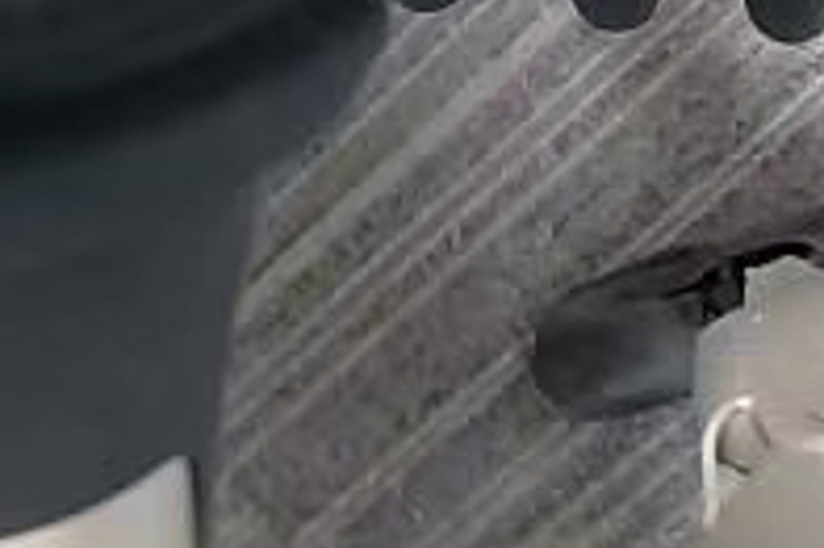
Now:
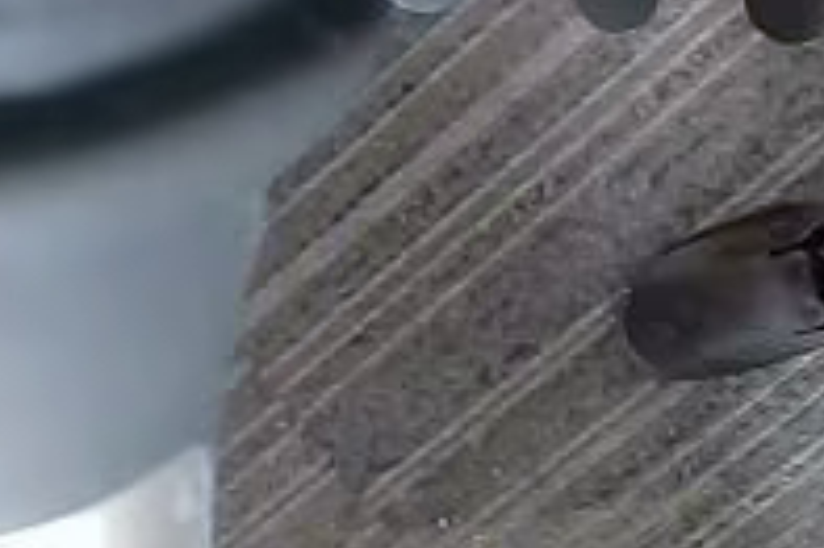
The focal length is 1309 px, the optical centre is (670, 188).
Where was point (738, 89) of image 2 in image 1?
[633, 141]
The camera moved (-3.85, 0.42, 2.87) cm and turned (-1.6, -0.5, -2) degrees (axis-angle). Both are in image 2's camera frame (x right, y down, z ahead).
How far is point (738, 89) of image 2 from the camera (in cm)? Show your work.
In image 1: (633, 141)
Lens distortion: small
Corrected for the turn = (633, 141) rotated by (1.6, 0.5, 2) degrees = (647, 103)
Parallax in x = 647 - 738 = -91 px
Pixels from centre = 647 - 670 = -23 px
Depth = (focal length * move right - pixels from centre * move ahead) / parallax = (1309 * (-3.85) - (-23) * 2.87) / (-91) = (-5039.65 - (-66.01)) / (-91) = -4973.64 / (-91) = 54.7 cm
